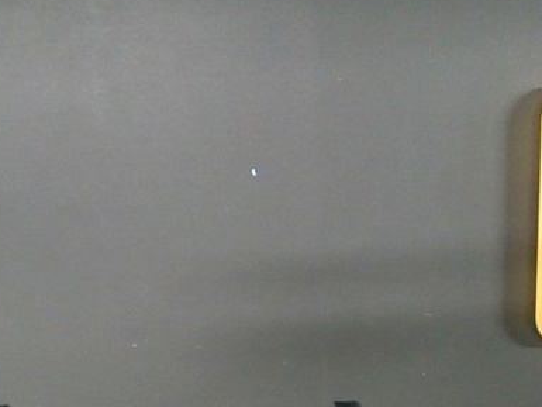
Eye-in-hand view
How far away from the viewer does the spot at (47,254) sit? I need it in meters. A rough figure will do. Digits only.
0.54

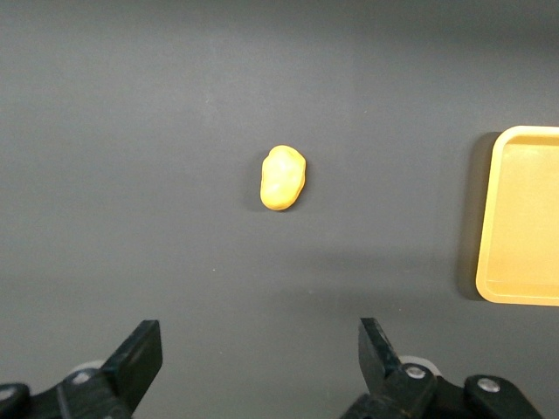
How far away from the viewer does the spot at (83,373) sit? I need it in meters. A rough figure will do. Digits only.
0.11

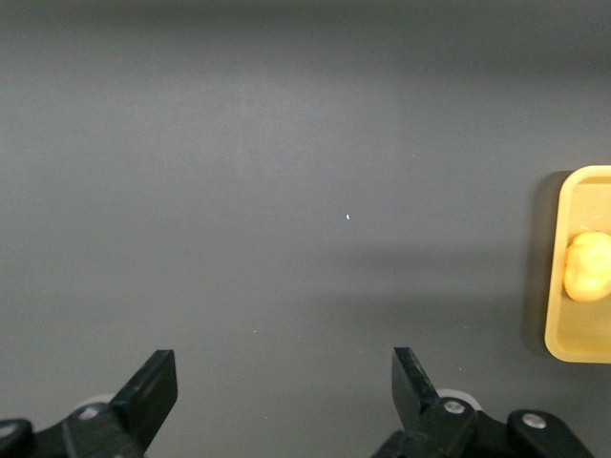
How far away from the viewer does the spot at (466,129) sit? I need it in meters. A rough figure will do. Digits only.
0.48

